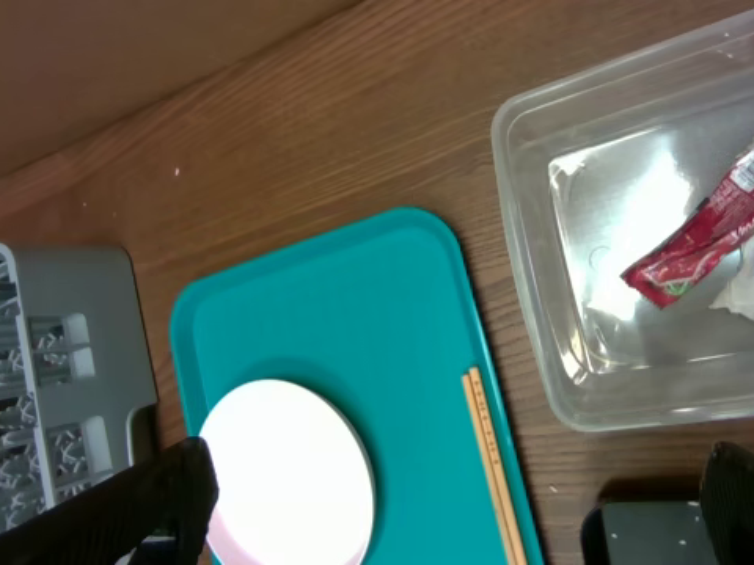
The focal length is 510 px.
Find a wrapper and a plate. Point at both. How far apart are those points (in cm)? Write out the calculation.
Wrapper: at (718, 220), depth: about 31.4 cm
Plate: at (286, 470), depth: about 44.9 cm
Difference in the image plane: about 37.3 cm
Depth difference = 44.9 - 31.4 = 13.5 cm
Distance = sqrt(difference in the image plane^2 + depth difference^2) = sqrt(37.3^2 + 13.5^2) = 39.7 cm
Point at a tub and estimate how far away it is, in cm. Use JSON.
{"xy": [531, 314], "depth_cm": 27.4}
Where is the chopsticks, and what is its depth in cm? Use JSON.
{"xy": [489, 455], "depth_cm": 38.1}
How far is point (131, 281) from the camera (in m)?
0.516
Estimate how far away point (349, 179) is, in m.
0.435
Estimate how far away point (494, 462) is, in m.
0.379
